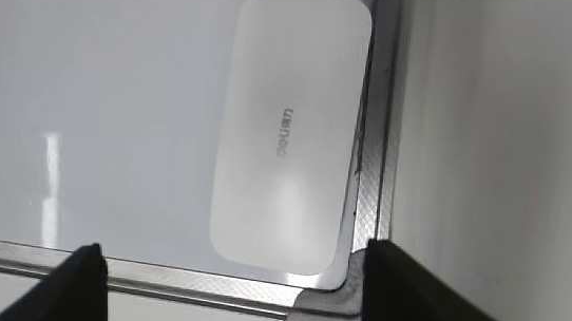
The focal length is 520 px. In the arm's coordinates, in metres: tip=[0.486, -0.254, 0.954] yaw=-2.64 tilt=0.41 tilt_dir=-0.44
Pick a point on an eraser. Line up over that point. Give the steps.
Eraser: pixel (289, 138)
Going straight down, the gripper lands at: (293, 196)
Offset right in the image ≈ -0.003 m
Offset up in the image ≈ 0.027 m
Image right, in the arm's axes = (cos(yaw), sin(yaw)) = (cos(-2.64), sin(-2.64)) = (-0.877, -0.481)
Image up, in the arm's axes = (-sin(yaw), cos(yaw)) = (0.481, -0.877)
Move = offset right · image right + offset up · image up = -0.003 · (-0.877, -0.481) + 0.027 · (0.481, -0.877) = (0.016, -0.022) m
Goal = tip + move = (0.486, -0.254) + (0.016, -0.022) = (0.502, -0.276) m
Length of the move = √(0.016² + (-0.022)²) = 0.027 m
Lined up to begin with (within 0.02 m)? 0.027 ≥ 0.02, so no
